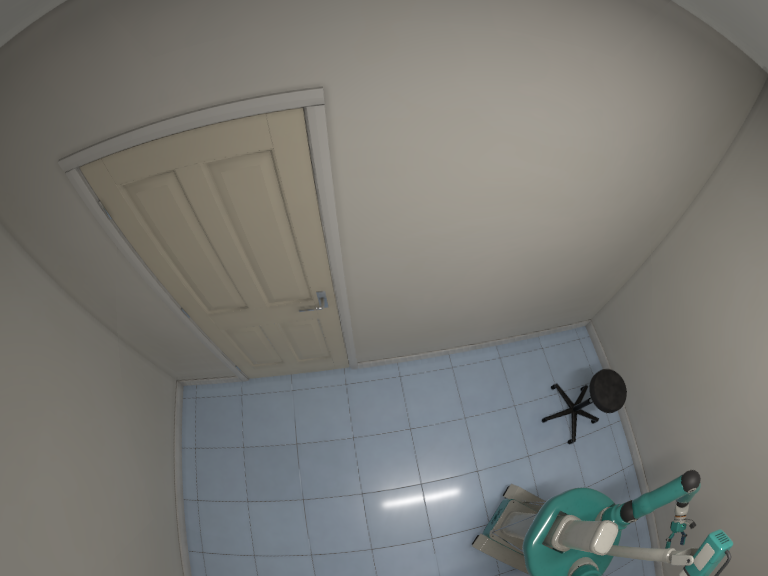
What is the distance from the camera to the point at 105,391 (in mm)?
1394

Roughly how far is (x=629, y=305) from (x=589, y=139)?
1696 mm

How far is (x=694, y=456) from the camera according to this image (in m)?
1.39

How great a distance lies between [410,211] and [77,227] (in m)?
1.32

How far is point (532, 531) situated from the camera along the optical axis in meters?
1.17

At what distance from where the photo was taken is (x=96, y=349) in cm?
138.7

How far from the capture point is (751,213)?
99.5 cm

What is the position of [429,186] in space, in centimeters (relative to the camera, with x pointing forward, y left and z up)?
(114.7, -15.9, 35.4)

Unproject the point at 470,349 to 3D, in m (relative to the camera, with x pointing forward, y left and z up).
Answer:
(2.557, -0.670, -0.477)

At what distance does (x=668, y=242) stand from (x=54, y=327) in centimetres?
350.8

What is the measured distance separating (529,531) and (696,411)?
1411 mm

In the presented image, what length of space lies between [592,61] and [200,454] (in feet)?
10.08

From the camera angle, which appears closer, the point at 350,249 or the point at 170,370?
the point at 350,249

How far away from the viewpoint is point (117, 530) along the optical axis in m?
1.09

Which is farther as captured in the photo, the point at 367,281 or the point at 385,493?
the point at 385,493

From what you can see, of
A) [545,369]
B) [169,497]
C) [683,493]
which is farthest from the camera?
[545,369]

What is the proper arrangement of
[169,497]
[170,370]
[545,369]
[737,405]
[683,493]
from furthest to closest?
[545,369]
[170,370]
[169,497]
[737,405]
[683,493]

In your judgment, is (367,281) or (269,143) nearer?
(269,143)

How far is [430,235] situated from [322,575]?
7.200 ft

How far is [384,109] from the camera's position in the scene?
2.857 feet

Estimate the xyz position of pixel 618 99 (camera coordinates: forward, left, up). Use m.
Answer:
(0.873, -0.826, 0.664)

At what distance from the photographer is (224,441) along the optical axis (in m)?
2.13

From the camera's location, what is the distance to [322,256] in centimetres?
137.4
